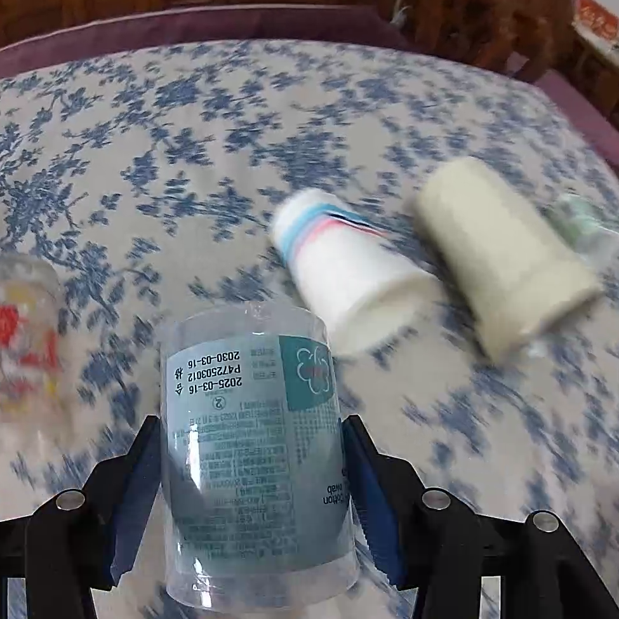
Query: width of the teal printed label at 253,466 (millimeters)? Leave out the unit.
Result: 47
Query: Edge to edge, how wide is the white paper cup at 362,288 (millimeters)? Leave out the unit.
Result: 56
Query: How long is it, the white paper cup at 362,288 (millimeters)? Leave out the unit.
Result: 104
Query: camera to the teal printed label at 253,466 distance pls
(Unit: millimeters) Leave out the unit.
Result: 87
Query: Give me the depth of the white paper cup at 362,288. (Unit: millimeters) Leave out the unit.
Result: 179
